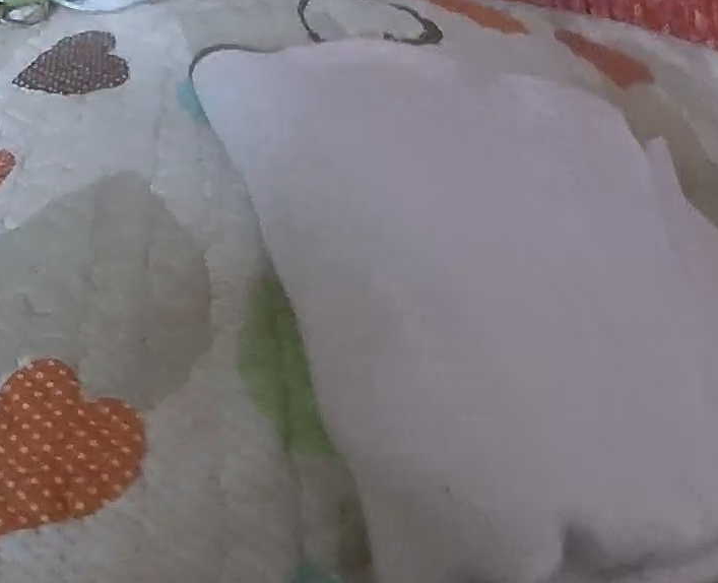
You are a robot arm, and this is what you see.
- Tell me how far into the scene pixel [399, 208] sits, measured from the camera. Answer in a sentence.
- I'd say 8.0 inches.
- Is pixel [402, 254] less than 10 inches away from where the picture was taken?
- yes
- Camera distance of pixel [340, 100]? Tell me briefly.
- Maybe 10.0 inches.
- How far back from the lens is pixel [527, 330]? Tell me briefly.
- Around 6.7 inches.
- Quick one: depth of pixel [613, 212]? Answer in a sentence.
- It's 8.8 inches away.
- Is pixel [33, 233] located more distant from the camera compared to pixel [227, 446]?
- yes
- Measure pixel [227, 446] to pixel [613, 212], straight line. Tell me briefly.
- Just about 6.4 inches.
